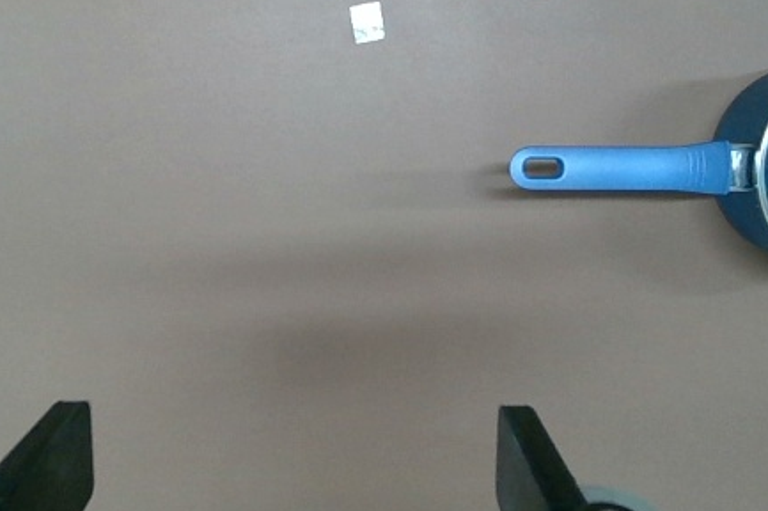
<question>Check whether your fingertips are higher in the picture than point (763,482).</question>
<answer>yes</answer>
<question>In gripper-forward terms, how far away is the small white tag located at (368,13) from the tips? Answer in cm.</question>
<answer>41</answer>
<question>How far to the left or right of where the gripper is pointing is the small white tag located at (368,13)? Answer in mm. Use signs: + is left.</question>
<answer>-32</answer>
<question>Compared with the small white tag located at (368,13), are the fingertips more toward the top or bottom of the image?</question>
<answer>bottom</answer>
